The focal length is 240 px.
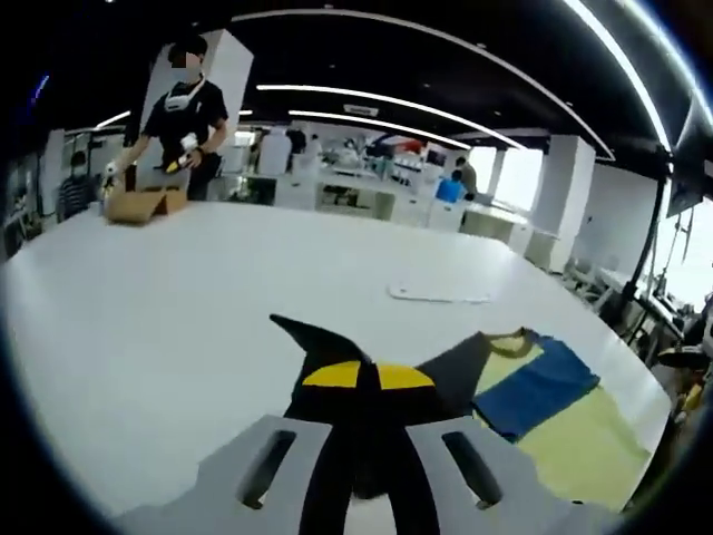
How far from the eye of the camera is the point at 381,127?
5.540 m

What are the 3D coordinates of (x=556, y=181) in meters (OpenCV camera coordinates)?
(3.324, -1.415, 2.943)

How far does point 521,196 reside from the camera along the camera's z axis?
4.220 metres

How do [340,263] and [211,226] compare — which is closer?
[340,263]

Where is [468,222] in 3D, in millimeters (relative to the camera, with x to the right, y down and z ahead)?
(1643, -640, 3510)

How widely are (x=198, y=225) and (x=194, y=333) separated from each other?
56.2 centimetres

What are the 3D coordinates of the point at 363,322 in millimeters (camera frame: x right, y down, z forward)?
(-4, 98, 377)

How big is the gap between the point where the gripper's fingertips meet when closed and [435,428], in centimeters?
7.2

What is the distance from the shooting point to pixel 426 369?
0.295 metres

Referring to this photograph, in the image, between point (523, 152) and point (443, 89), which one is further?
point (523, 152)

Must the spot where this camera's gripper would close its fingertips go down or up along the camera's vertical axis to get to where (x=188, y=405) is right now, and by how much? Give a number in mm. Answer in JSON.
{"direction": "down", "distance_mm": 105}

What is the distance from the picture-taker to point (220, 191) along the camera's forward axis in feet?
7.091

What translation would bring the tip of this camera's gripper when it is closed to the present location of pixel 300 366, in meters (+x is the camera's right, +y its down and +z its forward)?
(-0.080, 0.080, 0.146)

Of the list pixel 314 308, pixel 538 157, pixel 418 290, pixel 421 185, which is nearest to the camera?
pixel 314 308

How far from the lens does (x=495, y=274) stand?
2.230 ft

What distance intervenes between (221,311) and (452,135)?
22.551ft

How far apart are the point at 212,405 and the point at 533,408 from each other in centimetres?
40.0

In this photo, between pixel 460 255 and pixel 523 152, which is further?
pixel 523 152

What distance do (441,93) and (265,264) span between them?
4639 millimetres

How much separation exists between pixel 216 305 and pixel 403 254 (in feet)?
1.722

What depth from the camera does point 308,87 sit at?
142.48 inches

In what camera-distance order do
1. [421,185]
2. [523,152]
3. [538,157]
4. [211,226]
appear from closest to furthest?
[211,226]
[421,185]
[538,157]
[523,152]

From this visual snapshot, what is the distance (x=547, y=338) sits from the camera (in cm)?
37.4

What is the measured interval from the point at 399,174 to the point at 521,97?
302.9 centimetres

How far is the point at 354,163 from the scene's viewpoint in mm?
5335

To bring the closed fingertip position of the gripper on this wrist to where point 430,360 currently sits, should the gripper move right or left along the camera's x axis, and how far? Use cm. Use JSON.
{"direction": "right", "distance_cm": 9.6}

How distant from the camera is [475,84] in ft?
8.920
